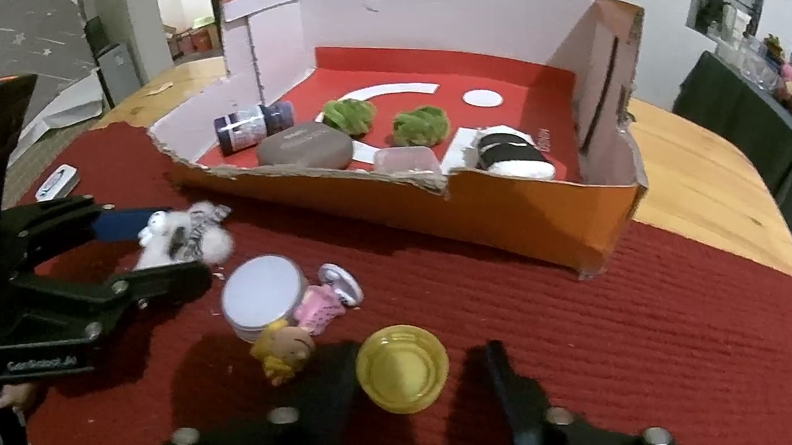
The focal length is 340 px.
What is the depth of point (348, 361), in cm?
10.2
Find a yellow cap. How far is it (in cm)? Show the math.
Pixel: (402, 375)
Edge pixels: (402, 324), (402, 414)
Size in the image = 414 - 324 = 90 px
Real size ≈ 3.0 cm
Distance = focal length * real size / size in the image = 340 * 3.0 / 90 = 11.3 cm
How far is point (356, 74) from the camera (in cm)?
29.3
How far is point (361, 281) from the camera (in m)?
0.15
